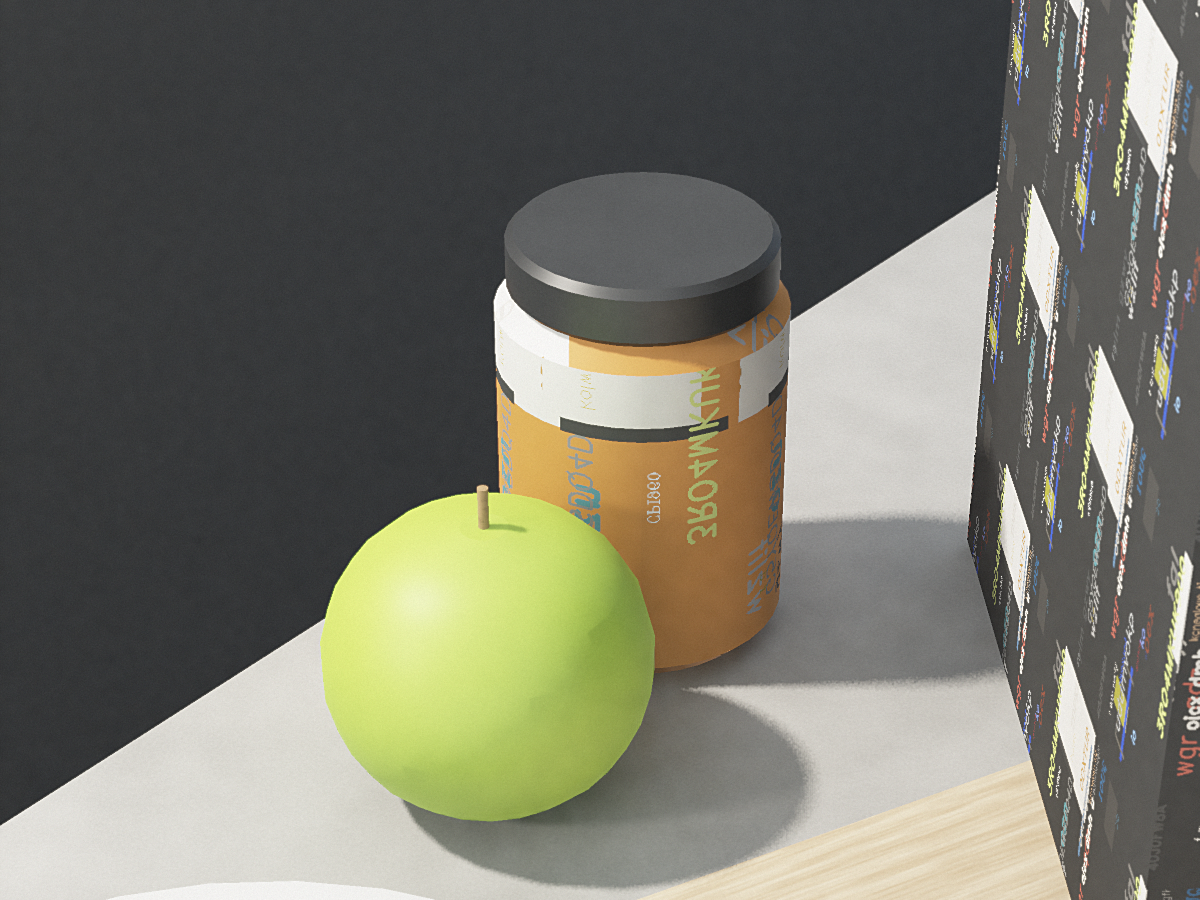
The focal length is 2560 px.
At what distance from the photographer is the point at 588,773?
57.0cm

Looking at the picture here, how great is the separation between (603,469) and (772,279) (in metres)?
0.060

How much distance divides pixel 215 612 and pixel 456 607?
462 millimetres

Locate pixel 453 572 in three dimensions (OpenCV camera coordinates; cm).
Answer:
(-3.2, 2.7, 55.7)

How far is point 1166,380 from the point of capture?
47.1 cm

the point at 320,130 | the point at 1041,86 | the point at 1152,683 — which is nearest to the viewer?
the point at 1152,683

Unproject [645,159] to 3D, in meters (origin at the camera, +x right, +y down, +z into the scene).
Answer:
(0.020, -0.128, 1.124)

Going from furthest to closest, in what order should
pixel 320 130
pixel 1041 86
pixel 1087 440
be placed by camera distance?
1. pixel 320 130
2. pixel 1041 86
3. pixel 1087 440

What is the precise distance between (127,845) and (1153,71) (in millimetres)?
287

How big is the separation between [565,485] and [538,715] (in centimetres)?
7.5

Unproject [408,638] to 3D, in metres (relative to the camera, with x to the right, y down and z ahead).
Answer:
(-0.041, 0.041, 0.554)

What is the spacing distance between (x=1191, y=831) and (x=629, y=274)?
0.184m

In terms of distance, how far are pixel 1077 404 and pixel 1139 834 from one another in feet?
0.319

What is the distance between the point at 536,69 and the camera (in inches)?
41.02

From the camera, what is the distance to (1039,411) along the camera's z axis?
58.8cm

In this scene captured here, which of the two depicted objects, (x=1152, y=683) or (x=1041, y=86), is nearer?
(x=1152, y=683)

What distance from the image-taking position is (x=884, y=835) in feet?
1.924

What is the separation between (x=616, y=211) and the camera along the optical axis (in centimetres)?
61.6

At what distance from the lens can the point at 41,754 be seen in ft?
3.106

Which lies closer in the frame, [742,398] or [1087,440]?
[1087,440]

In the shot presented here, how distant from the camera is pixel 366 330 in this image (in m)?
1.012

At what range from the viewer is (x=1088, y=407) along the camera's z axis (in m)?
0.537
